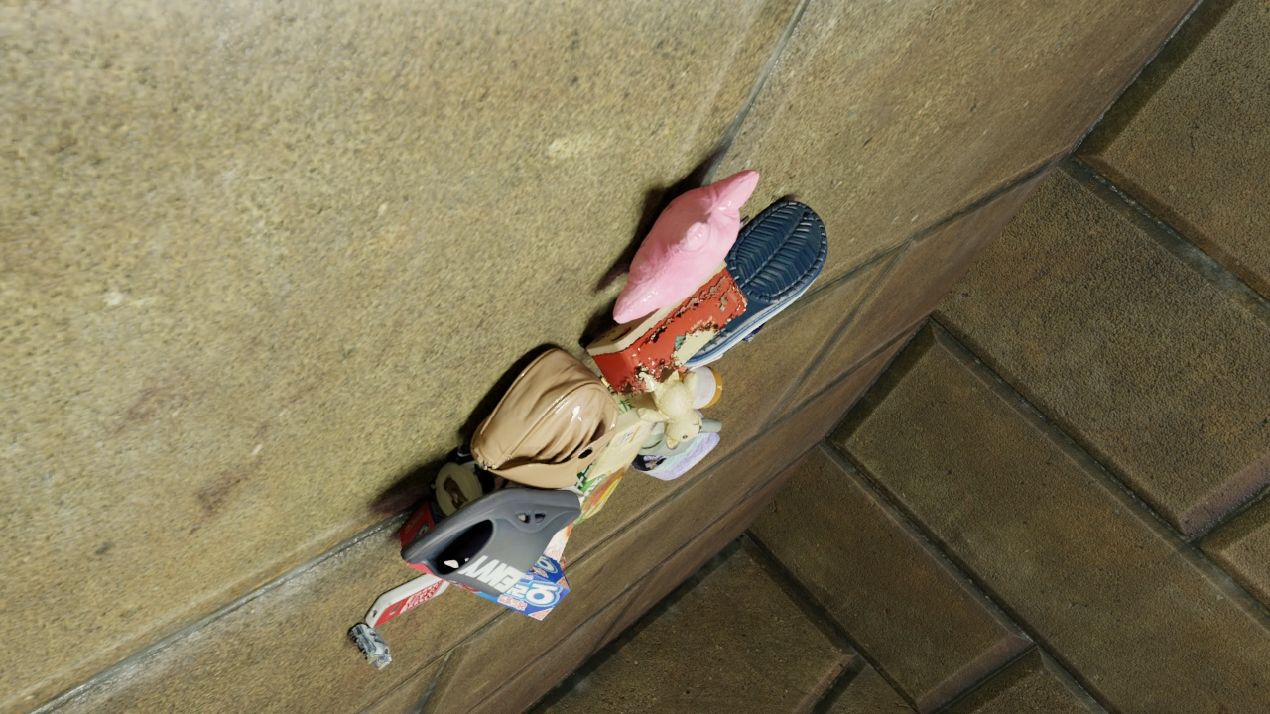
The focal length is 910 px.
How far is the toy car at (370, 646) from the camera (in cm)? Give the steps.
Edges: (356, 623), (386, 666)
Physical span across the view ~ 6.7 cm
Span in pixels = sqrt((386 - 356)**2 + (666 - 623)**2) = 52 px
Depth = focal length * physical span / span in pixels = 910 * 6.7 / 52 = 117.2 cm
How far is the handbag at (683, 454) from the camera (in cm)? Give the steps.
Edges: (701, 414), (660, 479)
Physical span across the view ~ 12.6 cm
Span in pixels = sqrt((701 - 660)**2 + (479 - 414)**2) = 77 px
Depth = focal length * physical span / span in pixels = 910 * 12.6 / 77 = 148.9 cm
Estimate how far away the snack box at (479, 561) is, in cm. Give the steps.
Edges: (403, 525), (568, 524)
Physical span across the view ~ 18.9 cm
Span in pixels = sqrt((568 - 403)**2 + (525 - 524)**2) = 165 px
Depth = focal length * physical span / span in pixels = 910 * 18.9 / 165 = 104.2 cm
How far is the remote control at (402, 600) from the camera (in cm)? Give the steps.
Edges: (364, 620), (443, 580)
Physical span across the view ~ 11.5 cm
Span in pixels = sqrt((443 - 364)**2 + (620 - 580)**2) = 89 px
Depth = focal length * physical span / span in pixels = 910 * 11.5 / 89 = 117.6 cm
